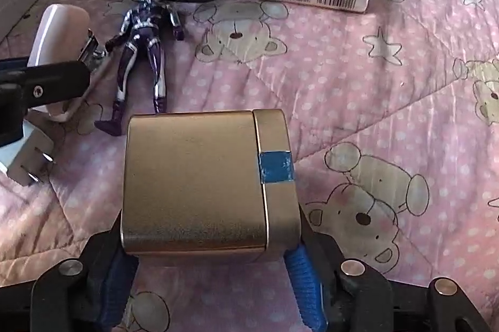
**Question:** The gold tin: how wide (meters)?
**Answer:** Best guess: 0.053 m.

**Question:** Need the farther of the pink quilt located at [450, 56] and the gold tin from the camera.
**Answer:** The pink quilt is farther.

